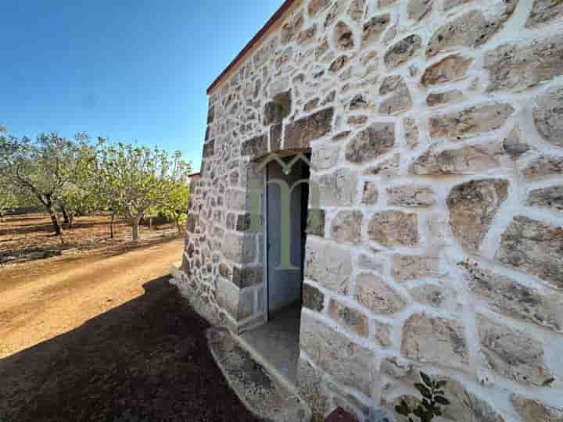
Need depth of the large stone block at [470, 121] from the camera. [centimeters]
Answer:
approximately 95.1 centimeters
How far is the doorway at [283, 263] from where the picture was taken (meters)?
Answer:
approximately 2.405 meters
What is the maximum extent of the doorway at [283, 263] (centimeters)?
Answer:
approximately 203.3 centimeters
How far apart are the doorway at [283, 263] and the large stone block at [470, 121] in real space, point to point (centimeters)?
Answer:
approximately 182.6 centimeters
